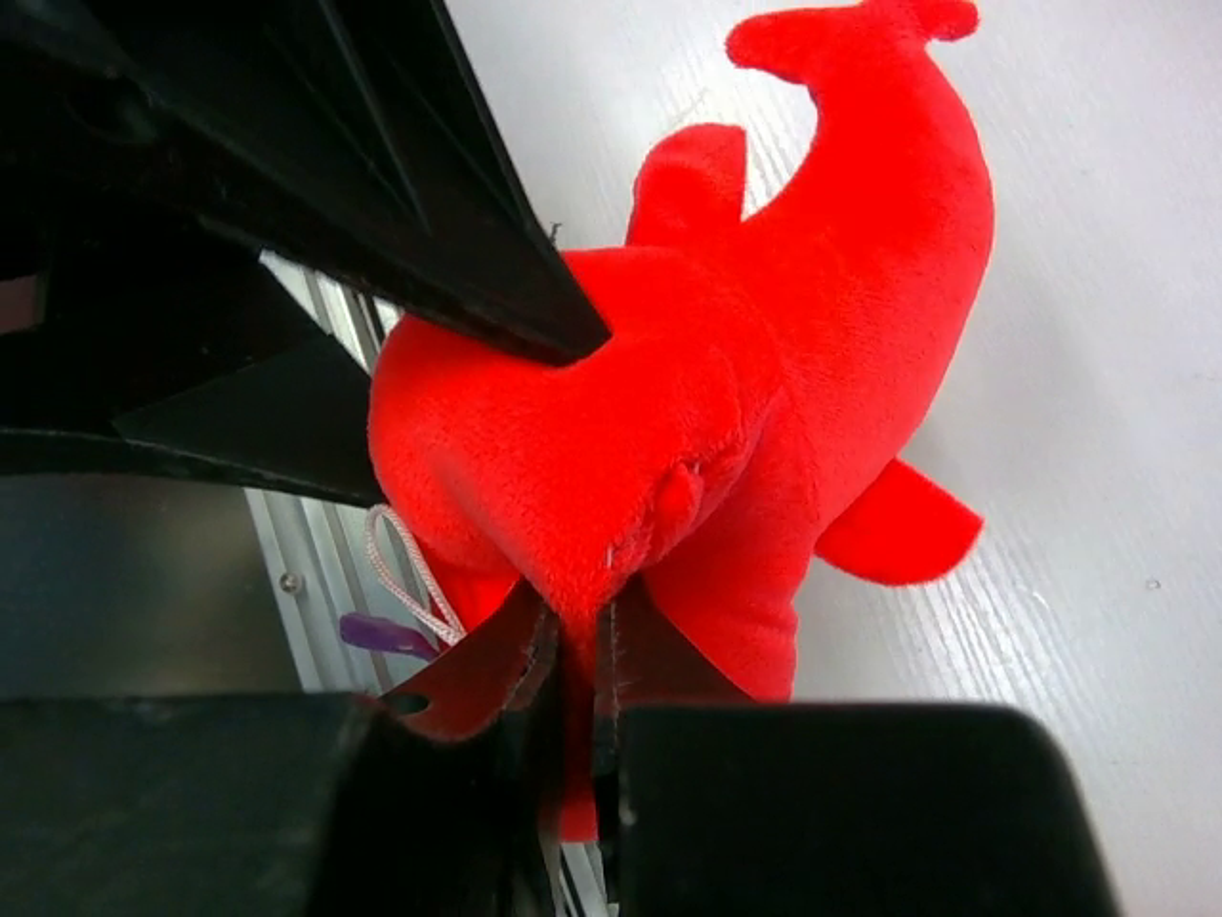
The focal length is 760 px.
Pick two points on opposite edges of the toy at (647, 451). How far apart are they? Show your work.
Physical size ≈ 15.3 cm
Endpoints: (453, 604), (988, 184)
Apparent size = sqrt((988 - 453)^2 + (604 - 184)^2) = 680 px
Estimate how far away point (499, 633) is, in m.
0.096
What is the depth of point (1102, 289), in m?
0.299
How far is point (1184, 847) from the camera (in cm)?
27.8
